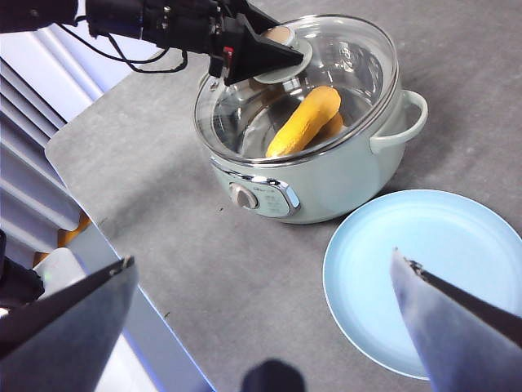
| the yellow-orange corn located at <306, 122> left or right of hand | right |
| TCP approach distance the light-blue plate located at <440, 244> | 23.8 centimetres |
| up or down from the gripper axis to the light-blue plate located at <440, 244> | down |
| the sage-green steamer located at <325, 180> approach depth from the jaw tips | 24.6 centimetres |
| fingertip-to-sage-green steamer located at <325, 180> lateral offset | right 6.1 centimetres |
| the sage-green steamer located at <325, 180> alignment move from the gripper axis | right 6.1 centimetres; down 5.1 centimetres |
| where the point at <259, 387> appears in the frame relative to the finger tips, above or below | below |
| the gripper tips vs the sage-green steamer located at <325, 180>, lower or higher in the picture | lower |
